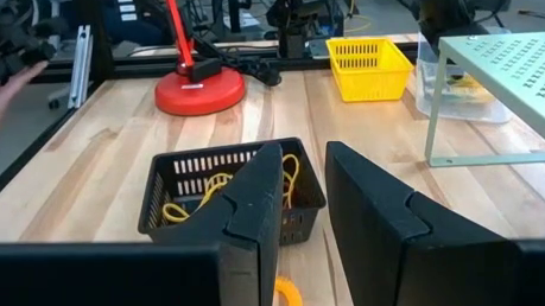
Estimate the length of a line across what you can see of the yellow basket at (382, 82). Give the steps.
True size ≈ 11.4 cm
Edge pixels: (333, 69), (411, 69)
Size in pixels = 411 - 333 = 78 px
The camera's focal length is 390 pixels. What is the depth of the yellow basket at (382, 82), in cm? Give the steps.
Depth = focal length · true size / size in pixels = 390 · 11.4 / 78 = 57.0 cm
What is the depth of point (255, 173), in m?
0.084
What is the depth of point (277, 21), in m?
0.707
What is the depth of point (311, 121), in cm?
55.7
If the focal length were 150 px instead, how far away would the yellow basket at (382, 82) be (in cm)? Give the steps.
Depth = focal length · true size / size in pixels = 150 · 11.4 / 78 = 21.9 cm
